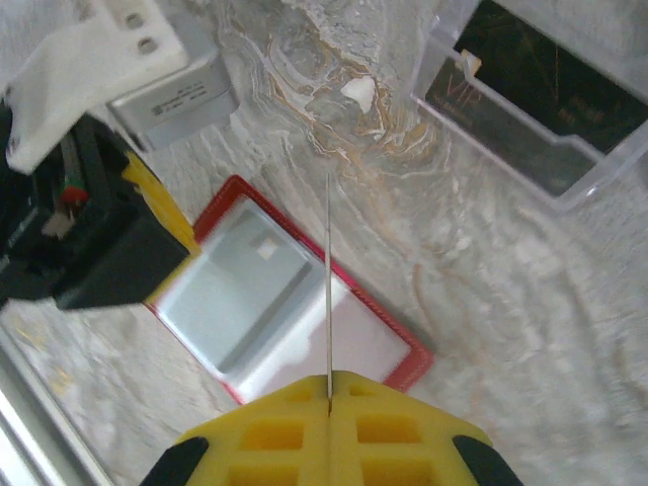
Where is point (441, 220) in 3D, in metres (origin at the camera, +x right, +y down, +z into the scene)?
(0.064, -0.013, 0.216)

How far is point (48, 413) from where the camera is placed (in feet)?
0.91

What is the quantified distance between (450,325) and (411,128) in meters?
0.11

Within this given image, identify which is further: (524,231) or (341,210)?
(341,210)

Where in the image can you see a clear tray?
(599, 169)

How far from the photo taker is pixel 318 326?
0.23m

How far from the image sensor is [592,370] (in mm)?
196

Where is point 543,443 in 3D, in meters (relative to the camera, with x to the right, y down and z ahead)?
(0.111, 0.103, 0.200)

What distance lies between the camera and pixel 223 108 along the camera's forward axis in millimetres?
155

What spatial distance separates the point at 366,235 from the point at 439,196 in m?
0.05

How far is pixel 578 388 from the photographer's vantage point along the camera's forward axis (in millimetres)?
197

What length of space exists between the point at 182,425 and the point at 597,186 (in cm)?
27.6

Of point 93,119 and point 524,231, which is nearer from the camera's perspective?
point 93,119

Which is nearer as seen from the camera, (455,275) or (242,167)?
(455,275)

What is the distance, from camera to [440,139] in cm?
21.8

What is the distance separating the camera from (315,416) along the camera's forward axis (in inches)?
2.76

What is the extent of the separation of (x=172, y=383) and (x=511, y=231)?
224 mm

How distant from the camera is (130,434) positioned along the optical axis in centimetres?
26.1
